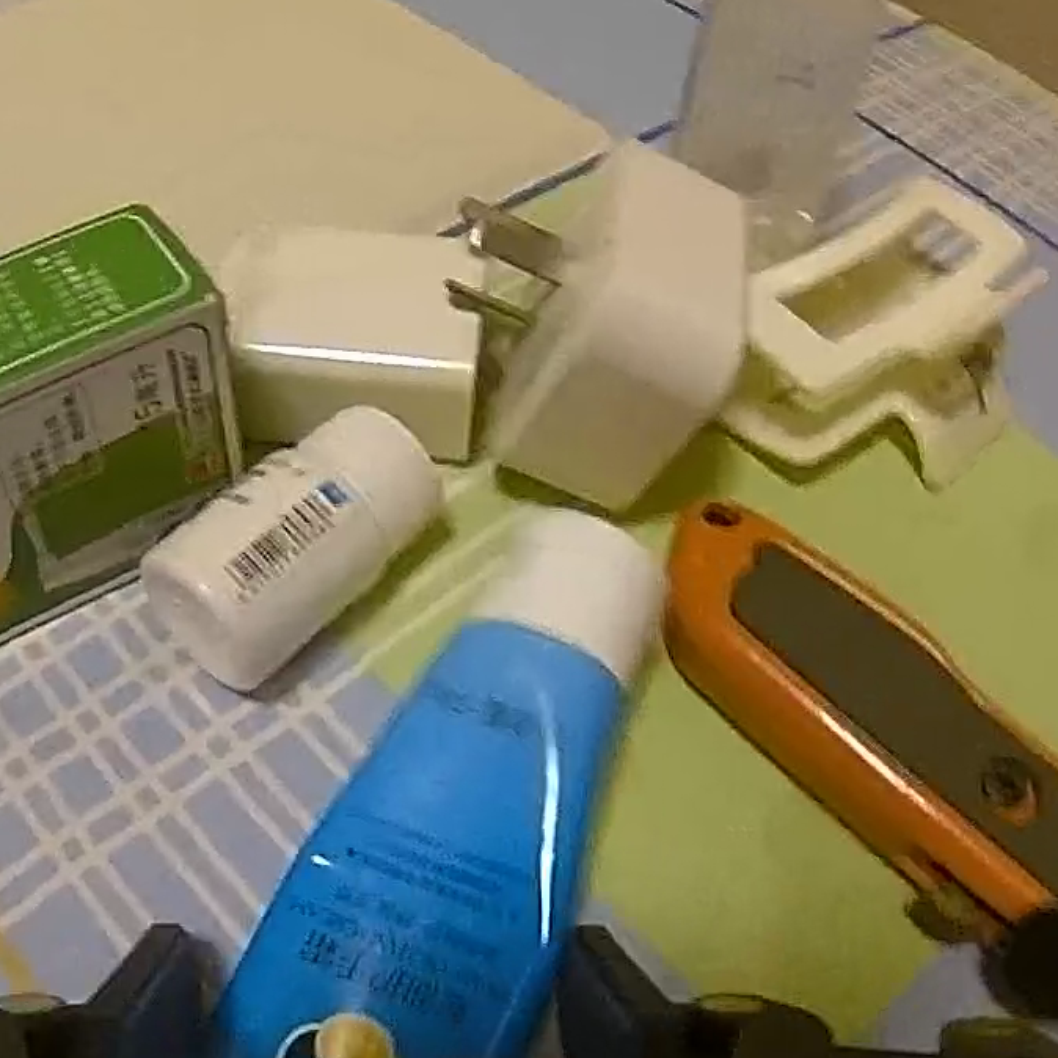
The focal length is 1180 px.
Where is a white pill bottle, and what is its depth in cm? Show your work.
Location: (288, 545)
Opposite edges: (176, 643), (418, 441)
Apparent size = √((418 − 176)² + (643 − 441)²) = 315 px
True size ≈ 5.1 cm
Depth = focal length × true size / apparent size = 1180 × 5.1 / 315 = 19.1 cm
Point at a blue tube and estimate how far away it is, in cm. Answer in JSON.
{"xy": [413, 912], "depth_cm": 15.1}
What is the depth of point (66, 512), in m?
0.18
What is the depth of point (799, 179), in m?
0.20
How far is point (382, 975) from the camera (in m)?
0.14
